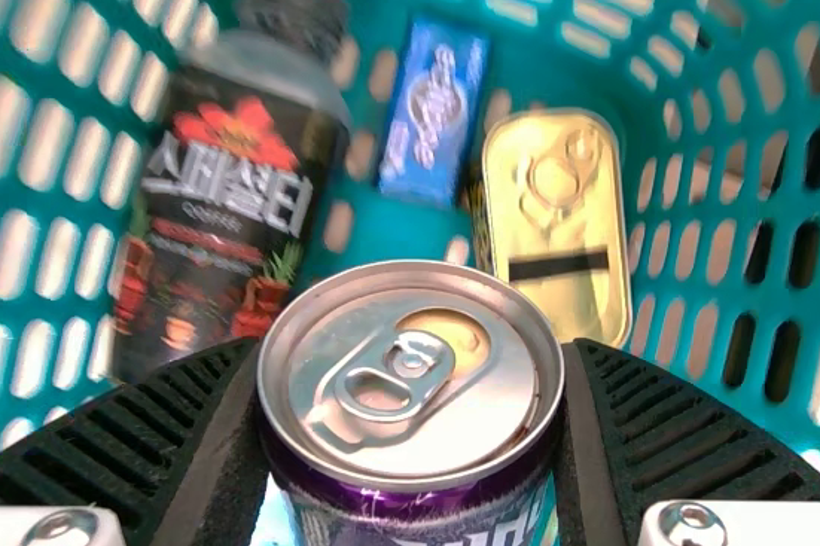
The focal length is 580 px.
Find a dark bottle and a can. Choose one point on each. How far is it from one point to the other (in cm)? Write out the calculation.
Dark bottle: at (255, 133), depth: about 19.3 cm
Can: at (411, 375), depth: about 10.8 cm
Gap across the image: about 9.2 cm
Depth gap = 19.3 - 10.8 = 8.5 cm
Distance = sqrt(gap across the image^2 + depth gap^2) = sqrt(9.2^2 + 8.5^2) = 12.5 cm
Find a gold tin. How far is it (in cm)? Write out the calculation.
Location: (546, 207)
Opposite edges: (474, 237), (622, 224)
Size in the image = sqrt((622 - 474)^2 + (237 - 224)^2) = 149 px
Real size: about 6.1 cm
Depth = focal length * real size / size in the image = 580 * 6.1 / 149 = 23.7 cm
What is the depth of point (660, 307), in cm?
22.6
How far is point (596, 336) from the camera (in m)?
0.236
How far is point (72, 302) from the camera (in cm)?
19.8
